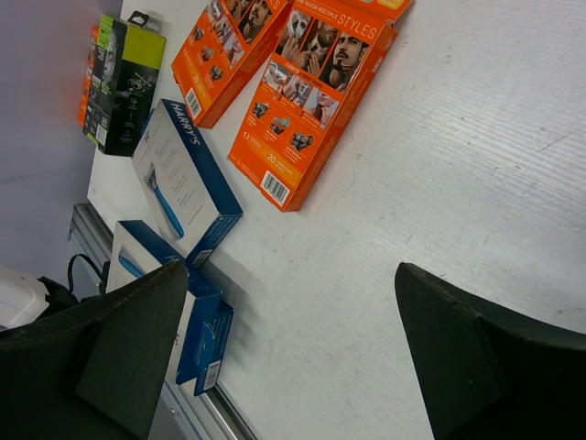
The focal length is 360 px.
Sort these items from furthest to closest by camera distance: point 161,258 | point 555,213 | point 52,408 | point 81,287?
1. point 81,287
2. point 161,258
3. point 555,213
4. point 52,408

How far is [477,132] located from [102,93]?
1.650ft

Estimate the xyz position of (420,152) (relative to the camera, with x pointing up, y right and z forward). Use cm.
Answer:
(4.9, 9.7, 26.8)

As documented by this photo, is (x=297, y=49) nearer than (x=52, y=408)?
No

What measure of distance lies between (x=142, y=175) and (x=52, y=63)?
311 mm

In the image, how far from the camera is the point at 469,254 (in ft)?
0.810

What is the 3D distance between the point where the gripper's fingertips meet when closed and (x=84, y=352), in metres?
0.084

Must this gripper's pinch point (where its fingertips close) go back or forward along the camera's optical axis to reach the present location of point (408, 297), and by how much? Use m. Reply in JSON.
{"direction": "back", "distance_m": 0.018}

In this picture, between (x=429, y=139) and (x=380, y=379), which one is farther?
(x=380, y=379)

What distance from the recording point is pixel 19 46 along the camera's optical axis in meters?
0.564

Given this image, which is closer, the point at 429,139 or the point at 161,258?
the point at 429,139

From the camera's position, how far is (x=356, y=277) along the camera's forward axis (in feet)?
1.008

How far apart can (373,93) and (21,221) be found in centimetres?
72.6

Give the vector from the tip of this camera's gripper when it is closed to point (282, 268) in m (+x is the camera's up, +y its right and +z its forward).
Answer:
(-0.031, -0.006, 0.215)

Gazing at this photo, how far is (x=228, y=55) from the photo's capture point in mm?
375

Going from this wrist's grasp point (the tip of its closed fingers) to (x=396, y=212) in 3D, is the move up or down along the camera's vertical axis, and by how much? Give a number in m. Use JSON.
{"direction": "up", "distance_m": 0.024}

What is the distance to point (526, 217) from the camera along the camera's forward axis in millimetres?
224

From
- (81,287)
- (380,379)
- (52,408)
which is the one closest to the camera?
(52,408)

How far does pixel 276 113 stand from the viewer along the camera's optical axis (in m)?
0.330

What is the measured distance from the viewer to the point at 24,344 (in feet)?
0.211

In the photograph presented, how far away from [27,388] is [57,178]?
76.9 cm

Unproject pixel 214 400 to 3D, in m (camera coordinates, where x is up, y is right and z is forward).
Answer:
(-0.226, -0.095, 0.447)

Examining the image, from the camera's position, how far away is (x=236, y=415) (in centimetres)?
41.9

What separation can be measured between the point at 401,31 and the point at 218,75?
7.79 inches

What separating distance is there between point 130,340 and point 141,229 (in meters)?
0.387

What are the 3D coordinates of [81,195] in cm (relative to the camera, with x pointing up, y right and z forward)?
(4.8, -44.0, 75.2)

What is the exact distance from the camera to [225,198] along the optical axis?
1.308ft
